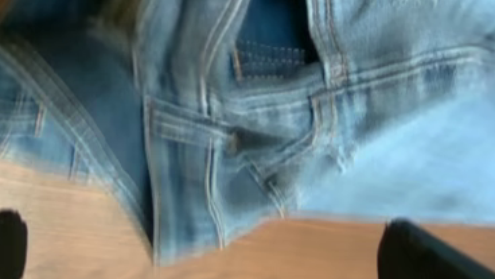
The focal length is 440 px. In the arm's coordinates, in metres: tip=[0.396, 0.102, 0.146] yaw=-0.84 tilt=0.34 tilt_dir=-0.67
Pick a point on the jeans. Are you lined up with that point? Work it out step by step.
Jeans: at (287, 46)
Where the gripper would land: (110, 37)
Error right in the image ≈ 0.102 m
Error up in the image ≈ -0.015 m
Image right, in the arm's axes = (cos(yaw), sin(yaw)) = (cos(-0.84), sin(-0.84)) = (0.667, -0.745)
Image up, in the arm's axes = (-sin(yaw), cos(yaw)) = (0.745, 0.667)
Move = error right × image right + error up × image up = 0.102 × (0.667, -0.745) + (-0.015) × (0.745, 0.667) = (0.057, -0.086) m
Target = tip + move = (0.396, 0.102) + (0.057, -0.086) = (0.453, 0.016) m
Length of the move = √(0.057² + (-0.086)²) = 0.103 m
Lined up (within 0.02 m)? 0.103 ≥ 0.02, so no
